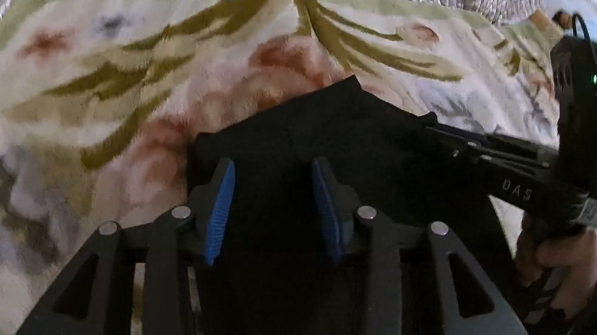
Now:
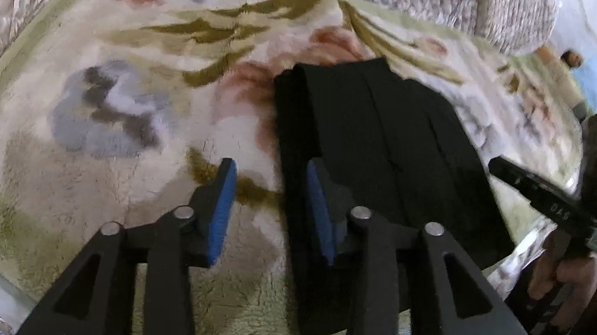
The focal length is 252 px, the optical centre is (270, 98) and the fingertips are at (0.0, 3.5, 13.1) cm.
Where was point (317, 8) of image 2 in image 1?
[263, 12]
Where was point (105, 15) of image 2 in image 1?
[10, 81]
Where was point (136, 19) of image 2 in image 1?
[39, 80]
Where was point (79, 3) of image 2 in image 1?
out of view
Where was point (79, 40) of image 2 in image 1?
out of view
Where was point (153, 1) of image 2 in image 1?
[61, 48]
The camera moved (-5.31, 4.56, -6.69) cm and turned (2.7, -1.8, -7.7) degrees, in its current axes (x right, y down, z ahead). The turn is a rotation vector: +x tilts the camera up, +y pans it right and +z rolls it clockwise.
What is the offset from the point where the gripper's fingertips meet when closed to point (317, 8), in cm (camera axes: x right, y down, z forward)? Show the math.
Same point in image 1: (263, 12)
Lens distortion: too large to triangulate
Estimated depth ≈ 33.0 cm
Right of the camera ≈ 6.6 cm
Down from the camera ≈ -12.5 cm
From the fingertips = (right, down, depth) - fingertips = (6.6, -12.5, 33.0) - (0.0, 3.5, 13.1) = (6.6, -16.0, 19.9) cm
Between the fingers? no
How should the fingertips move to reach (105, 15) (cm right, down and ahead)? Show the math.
Same point in image 1: (10, 81)
Lens distortion: too large to triangulate
Estimated depth ≈ 20.3 cm
Right of the camera ≈ -16.5 cm
Down from the camera ≈ -8.4 cm
From the fingertips = (right, down, depth) - fingertips = (-16.5, -8.4, 20.3) - (0.0, 3.5, 13.1) = (-16.5, -11.9, 7.2) cm
Between the fingers? no
